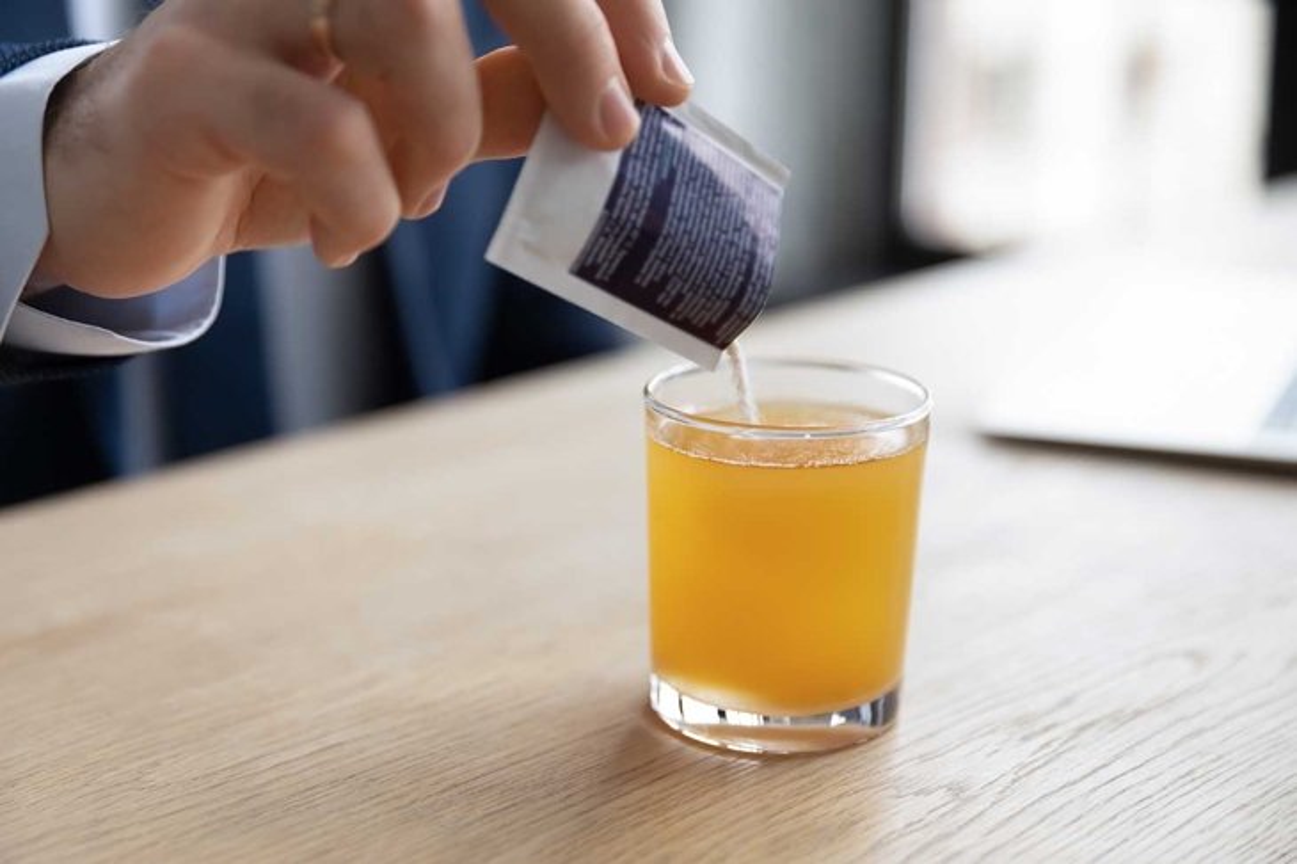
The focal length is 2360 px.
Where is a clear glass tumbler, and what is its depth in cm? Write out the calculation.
Position in the image: (780, 552)
Edges: (766, 751), (795, 363)
Span in the image = sqrt((795 - 766)^2 + (751 - 363)^2) = 389 px
Real span ≈ 10.6 cm
Depth = focal length * real span / span in the image = 2360 * 10.6 / 389 = 64.3 cm
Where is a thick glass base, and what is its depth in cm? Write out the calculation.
Position in the image: (771, 726)
Edges: (654, 712), (887, 729)
Span in the image = sqrt((887 - 654)^2 + (729 - 712)^2) = 234 px
Real span ≈ 6.5 cm
Depth = focal length * real span / span in the image = 2360 * 6.5 / 234 = 65.6 cm
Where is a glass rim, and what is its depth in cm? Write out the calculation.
Position in the image: (793, 432)
Edges: (644, 400), (931, 404)
Span in the image = sqrt((931 - 644)^2 + (404 - 400)^2) = 287 px
Real span ≈ 7.9 cm
Depth = focal length * real span / span in the image = 2360 * 7.9 / 287 = 65.0 cm
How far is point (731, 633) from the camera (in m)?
0.646
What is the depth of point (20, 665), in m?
0.702
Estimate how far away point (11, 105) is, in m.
0.657
